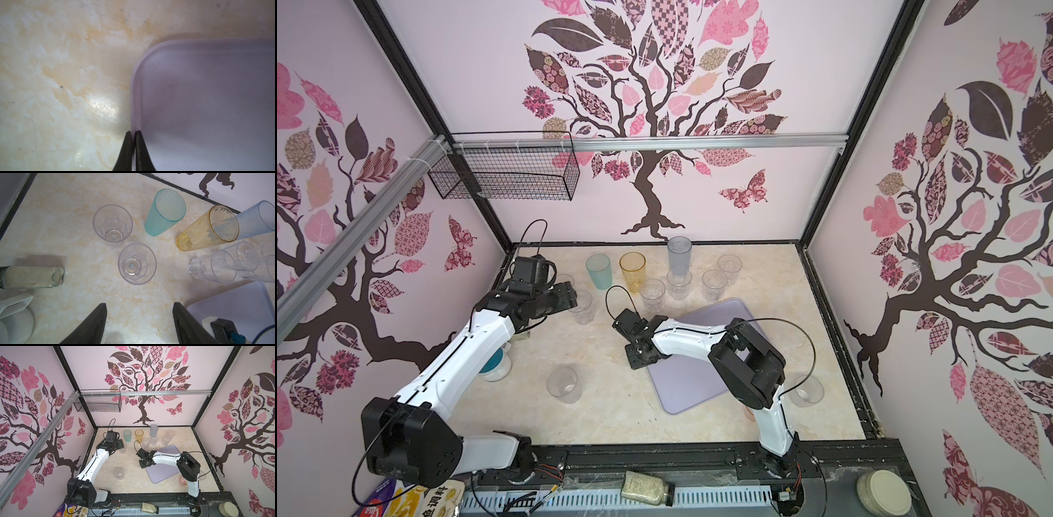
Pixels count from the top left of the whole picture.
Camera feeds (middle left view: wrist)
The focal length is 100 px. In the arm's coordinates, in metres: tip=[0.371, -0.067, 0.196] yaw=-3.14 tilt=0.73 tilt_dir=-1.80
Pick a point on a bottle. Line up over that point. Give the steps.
Bottle: pixel (31, 277)
Spot straight below the gripper: (125, 290)
Error right in the picture ≈ -0.193 m
Error up in the picture ≈ 0.032 m
Picture right, in the arm's axes = (cos(yaw), sin(yaw)) = (cos(-3.14), sin(-3.14)) = (-1.000, -0.002)
Picture up, in the arm's axes = (-sin(yaw), cos(yaw)) = (0.002, -1.000)
Move = error right × picture right + error up × picture up = -0.193 × (-1.000, -0.002) + 0.032 × (0.002, -1.000) = (0.193, -0.032) m
New position = tip + move = (0.371, -0.067) + (0.193, -0.032) = (0.564, -0.099) m
Distance to move = √(0.193² + (-0.032)²) = 0.196 m
Lined up before the move (within 0.02 m)? 0.196 ≥ 0.02, so no
